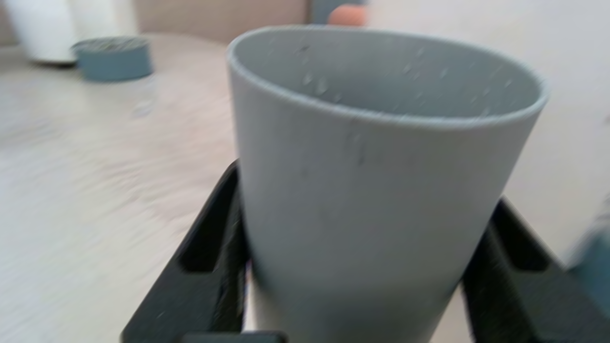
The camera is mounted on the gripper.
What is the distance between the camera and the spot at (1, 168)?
roughly 42.1 cm
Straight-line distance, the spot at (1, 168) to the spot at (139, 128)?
roughly 16.6 cm
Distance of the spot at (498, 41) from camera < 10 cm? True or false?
false
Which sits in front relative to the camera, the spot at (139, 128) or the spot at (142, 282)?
the spot at (142, 282)
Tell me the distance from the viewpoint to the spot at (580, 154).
roughly 22.2 cm
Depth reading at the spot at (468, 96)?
roughly 10.9 cm
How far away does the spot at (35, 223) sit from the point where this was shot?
roughly 33.7 cm
